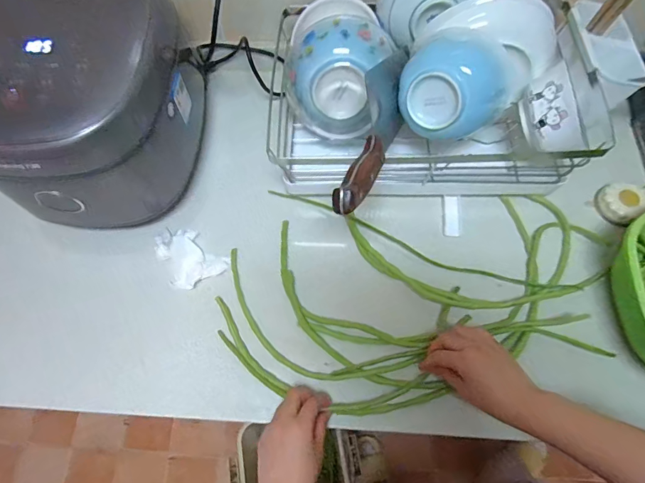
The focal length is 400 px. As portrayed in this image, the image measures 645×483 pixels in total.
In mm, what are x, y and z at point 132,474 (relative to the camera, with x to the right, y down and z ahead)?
(-579, 709, 1190)

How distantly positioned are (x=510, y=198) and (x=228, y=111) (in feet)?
1.550

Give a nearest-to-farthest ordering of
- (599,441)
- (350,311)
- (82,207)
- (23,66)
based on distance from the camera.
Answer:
1. (599,441)
2. (23,66)
3. (82,207)
4. (350,311)

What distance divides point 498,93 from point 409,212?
196 millimetres

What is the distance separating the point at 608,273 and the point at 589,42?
1.009ft

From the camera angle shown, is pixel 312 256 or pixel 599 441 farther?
pixel 312 256

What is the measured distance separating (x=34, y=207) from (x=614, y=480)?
67.5 cm

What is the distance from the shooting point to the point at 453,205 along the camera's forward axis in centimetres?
60.6

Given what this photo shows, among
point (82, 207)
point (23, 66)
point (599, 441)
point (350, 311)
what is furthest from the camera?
point (350, 311)

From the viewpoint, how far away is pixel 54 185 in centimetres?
45.8

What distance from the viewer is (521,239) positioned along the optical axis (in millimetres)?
589

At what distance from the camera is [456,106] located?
0.475 meters

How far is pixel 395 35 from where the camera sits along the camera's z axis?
0.576 m

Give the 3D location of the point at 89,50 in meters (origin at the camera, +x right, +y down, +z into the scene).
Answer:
(-0.273, -0.224, 0.454)

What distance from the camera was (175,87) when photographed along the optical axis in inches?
20.41

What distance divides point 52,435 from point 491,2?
1.516 meters

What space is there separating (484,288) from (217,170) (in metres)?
0.444

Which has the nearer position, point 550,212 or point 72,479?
point 550,212

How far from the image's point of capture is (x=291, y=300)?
1.793ft

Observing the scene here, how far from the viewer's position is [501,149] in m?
0.612

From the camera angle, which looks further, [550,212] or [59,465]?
[59,465]

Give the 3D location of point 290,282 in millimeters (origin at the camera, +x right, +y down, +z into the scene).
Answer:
(-46, 57, 558)

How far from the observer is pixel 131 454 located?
47.48 inches
